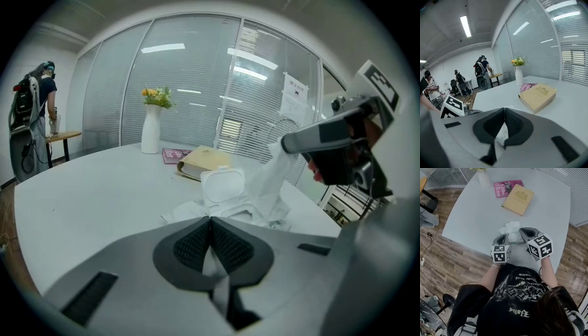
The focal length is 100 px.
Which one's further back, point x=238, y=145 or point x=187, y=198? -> The farther one is point x=238, y=145.
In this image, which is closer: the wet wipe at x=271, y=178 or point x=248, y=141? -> I'd say the wet wipe at x=271, y=178.
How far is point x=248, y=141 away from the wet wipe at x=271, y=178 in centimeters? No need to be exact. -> Approximately 86 cm.
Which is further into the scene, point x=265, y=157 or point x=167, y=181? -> Farther: point x=265, y=157
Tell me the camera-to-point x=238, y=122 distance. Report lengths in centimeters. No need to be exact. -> Point x=238, y=122 sits about 83 cm away.
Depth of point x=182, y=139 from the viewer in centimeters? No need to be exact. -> The depth is 90 cm.
